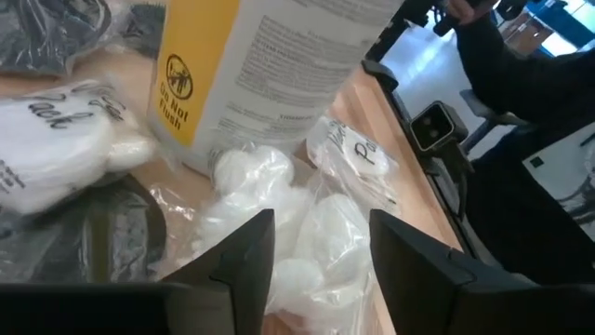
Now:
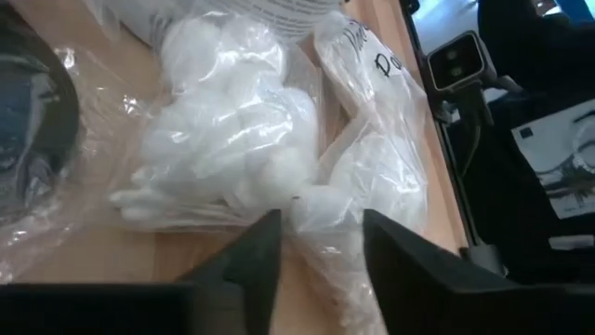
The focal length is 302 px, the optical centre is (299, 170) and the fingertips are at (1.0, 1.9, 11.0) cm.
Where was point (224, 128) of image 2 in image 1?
[248, 213]
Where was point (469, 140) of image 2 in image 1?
[459, 188]
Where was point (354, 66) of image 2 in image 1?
[339, 158]
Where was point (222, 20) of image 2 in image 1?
[251, 150]
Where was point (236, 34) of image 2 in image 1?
[259, 157]
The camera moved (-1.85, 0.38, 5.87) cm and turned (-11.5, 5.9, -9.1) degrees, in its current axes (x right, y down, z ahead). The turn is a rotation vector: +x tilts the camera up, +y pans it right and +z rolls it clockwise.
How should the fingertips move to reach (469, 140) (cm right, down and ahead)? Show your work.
Same point in image 1: (459, 188)
Lens distortion: small
Without the rotation = (459, 188) rotated by (11.5, -5.9, 9.1) degrees = (421, 150)
Shift in x = 421 − 469 = -48 px
Pixels from centre = 421 − 299 = 122 px
Depth = (focal length × move right − pixels from centre × move ahead) ÷ shift = (302 × (-1.85) − 122 × 5.87) ÷ (-48) = (-558.7 − 716.14) ÷ (-48) = -1274.84 ÷ (-48) = 26.6 cm
Right of the camera = (x − centre x) × depth ÷ focal length = (469 − 299) × 26.6 ÷ 302 = 15.0 cm
Down from the camera = (y − centre y) × depth ÷ focal length = (140 − 170) × 26.6 ÷ 302 = -2.6 cm
From the fingertips = (right, down, depth) − fingertips = (15.0, -2.6, 26.6) − (1.0, 1.9, 11.0) = (14.0, -4.5, 15.6) cm
If I closed now, would that point be between the fingertips? no
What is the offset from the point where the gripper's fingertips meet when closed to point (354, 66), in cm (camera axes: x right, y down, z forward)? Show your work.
Same point in image 1: (339, 158)
Lens distortion: small
Without the rotation = (339, 158) rotated by (11.5, -5.9, 9.1) degrees = (315, 101)
Shift in x = 315 − 354 = -39 px
Pixels from centre = 315 − 299 = 16 px
Depth = (focal length × move right − pixels from centre × move ahead) ÷ shift = (302 × (-1.85) − 16 × 5.87) ÷ (-39) = (-558.7 − 93.92) ÷ (-39) = -652.62 ÷ (-39) = 16.7 cm
Right of the camera = (x − centre x) × depth ÷ focal length = (354 − 299) × 16.7 ÷ 302 = 3.0 cm
Down from the camera = (y − centre y) × depth ÷ focal length = (66 − 170) × 16.7 ÷ 302 = -5.8 cm
From the fingertips = (right, down, depth) − fingertips = (3.0, -5.8, 16.7) − (1.0, 1.9, 11.0) = (2.0, -7.7, 5.7) cm
If I closed now, would that point be between the fingertips? no
